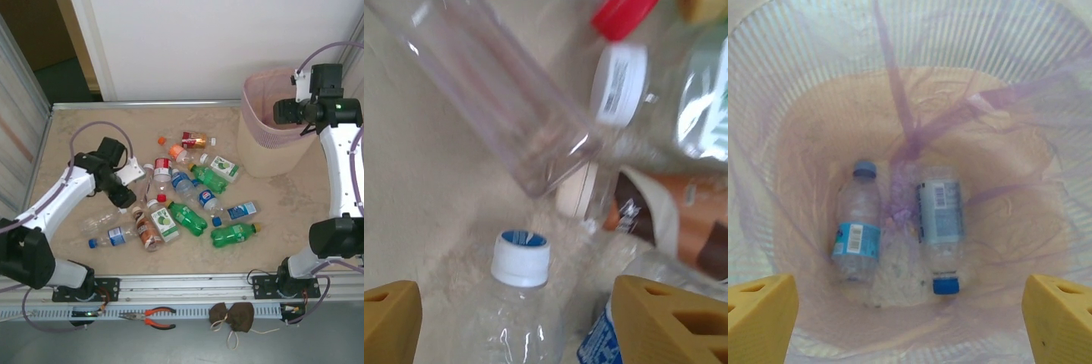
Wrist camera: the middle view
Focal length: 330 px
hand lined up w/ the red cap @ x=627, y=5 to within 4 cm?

no

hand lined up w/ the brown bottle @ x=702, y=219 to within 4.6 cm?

no

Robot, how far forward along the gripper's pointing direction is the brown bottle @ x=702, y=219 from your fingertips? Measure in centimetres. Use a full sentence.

The forward distance from the fingertips along the gripper's pointing direction to the brown bottle @ x=702, y=219 is 6 cm.

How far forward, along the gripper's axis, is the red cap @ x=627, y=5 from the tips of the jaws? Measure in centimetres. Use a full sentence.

Only counting the approach direction, the red cap @ x=627, y=5 is forward of the fingertip plane by 10 cm.

